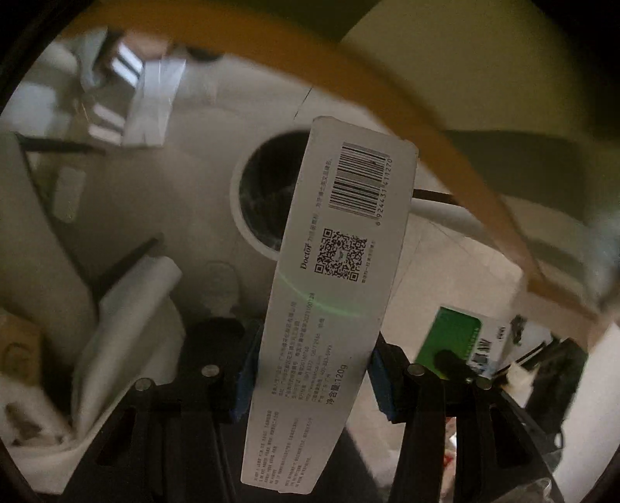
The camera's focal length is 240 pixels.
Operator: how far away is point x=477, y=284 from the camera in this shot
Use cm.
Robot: 112 cm
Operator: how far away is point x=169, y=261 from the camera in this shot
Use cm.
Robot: 54 cm
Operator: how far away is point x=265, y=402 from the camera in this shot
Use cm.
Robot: 9 cm
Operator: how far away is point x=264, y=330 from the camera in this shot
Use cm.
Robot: 9 cm
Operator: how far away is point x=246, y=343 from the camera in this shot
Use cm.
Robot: 9 cm
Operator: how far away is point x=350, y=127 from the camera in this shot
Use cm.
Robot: 9 cm
